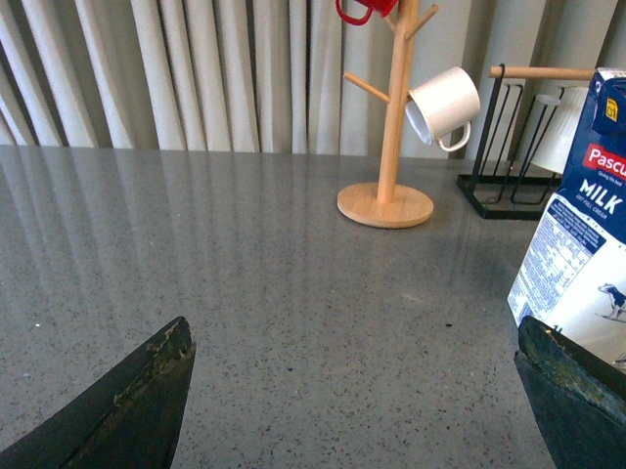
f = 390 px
Out of the small white cup and the milk, which is closer in?
the milk
What's the grasp width for the small white cup? No need to be exact.
approx. 8 cm
